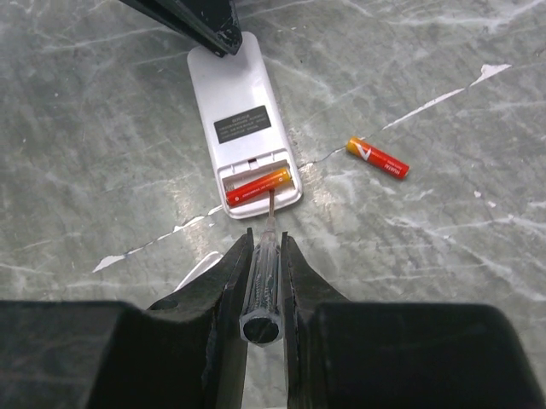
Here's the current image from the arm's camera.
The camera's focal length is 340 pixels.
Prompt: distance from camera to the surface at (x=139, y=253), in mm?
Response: About 234 millimeters.

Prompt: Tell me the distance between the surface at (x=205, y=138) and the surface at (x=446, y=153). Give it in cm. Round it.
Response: That's roughly 17 centimeters.

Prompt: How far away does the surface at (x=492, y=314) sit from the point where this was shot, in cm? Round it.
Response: Maybe 3 centimeters.

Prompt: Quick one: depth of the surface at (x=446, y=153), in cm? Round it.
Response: Depth: 22 centimeters.

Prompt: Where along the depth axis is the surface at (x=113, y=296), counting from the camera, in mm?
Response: 230 millimeters.

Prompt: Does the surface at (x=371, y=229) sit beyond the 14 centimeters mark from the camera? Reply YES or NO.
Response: YES

